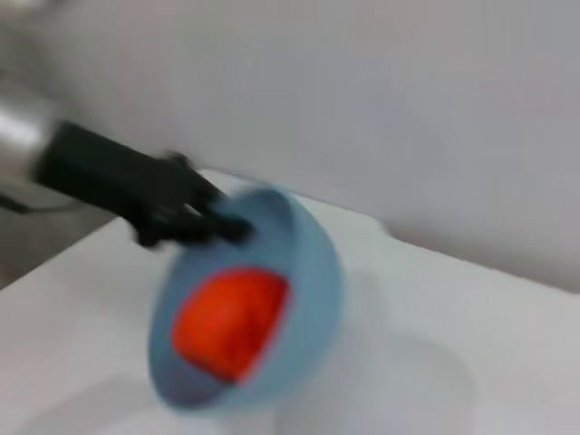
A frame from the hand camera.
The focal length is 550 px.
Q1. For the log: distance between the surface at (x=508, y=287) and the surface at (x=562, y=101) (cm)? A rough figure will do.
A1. Roughly 17 cm in a straight line.

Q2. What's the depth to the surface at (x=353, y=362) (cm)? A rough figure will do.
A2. It's about 46 cm away.

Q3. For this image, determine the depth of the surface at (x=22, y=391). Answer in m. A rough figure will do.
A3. It's about 0.55 m away.

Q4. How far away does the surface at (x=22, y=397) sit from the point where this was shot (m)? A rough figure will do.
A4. Roughly 0.55 m.

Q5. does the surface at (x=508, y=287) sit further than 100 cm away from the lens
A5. No.

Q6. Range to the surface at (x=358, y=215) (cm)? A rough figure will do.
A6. Around 67 cm.

